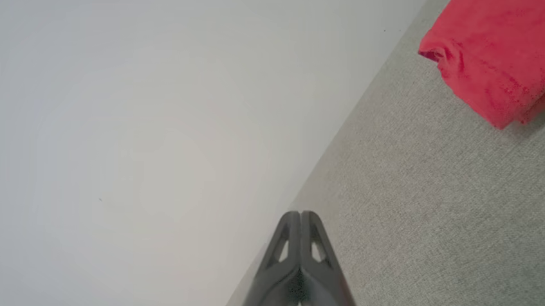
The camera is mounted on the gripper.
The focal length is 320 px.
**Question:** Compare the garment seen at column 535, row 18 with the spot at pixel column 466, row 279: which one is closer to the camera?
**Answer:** The garment seen at column 535, row 18.

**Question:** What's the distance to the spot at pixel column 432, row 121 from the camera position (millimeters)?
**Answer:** Approx. 237 millimeters.

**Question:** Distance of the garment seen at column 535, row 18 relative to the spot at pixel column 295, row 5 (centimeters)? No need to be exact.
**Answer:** Approx. 45 centimeters.

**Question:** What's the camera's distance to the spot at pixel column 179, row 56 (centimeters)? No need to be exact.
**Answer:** Approx. 59 centimeters.

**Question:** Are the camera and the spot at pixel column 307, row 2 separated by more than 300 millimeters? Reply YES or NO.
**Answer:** YES.

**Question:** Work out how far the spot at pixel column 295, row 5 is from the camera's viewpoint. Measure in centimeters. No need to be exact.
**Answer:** Approx. 54 centimeters.

